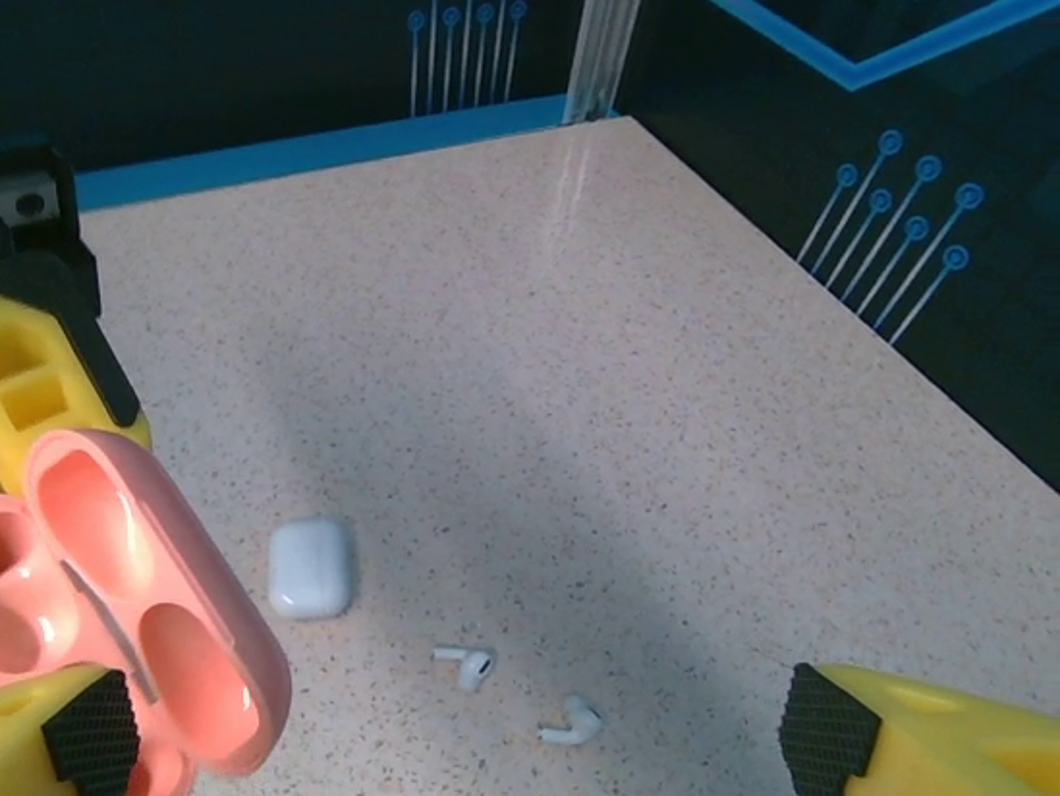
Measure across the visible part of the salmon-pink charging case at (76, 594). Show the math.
Physical size ≈ 5.4 cm
Edges: (11, 497), (194, 771)
Apparent size = √((194 − 11)² + (771 − 497)²) = 329 px
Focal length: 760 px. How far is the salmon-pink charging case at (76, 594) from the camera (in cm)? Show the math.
Depth = focal length × physical size / apparent size = 760 × 5.4 / 329 = 12.5 cm
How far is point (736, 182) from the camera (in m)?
0.709
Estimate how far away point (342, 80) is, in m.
0.732
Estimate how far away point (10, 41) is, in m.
0.589
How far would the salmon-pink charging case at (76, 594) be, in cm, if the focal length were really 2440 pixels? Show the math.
Depth = focal length × physical size / apparent size = 2440 × 5.4 / 329 = 40.0 cm
